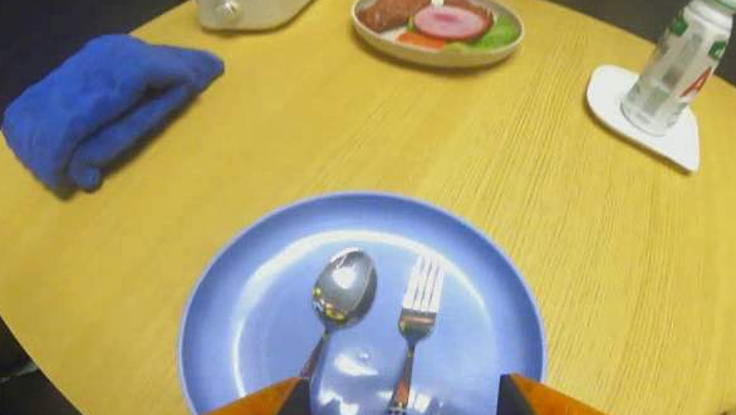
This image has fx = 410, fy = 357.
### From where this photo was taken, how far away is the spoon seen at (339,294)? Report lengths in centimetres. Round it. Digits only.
23

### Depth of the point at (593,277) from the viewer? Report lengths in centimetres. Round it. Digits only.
26

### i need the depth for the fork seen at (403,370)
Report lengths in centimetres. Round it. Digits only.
21

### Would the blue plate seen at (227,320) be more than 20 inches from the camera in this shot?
Nope

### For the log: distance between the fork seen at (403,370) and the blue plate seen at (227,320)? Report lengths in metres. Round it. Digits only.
0.11

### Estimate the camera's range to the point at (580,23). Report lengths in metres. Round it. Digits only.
0.49

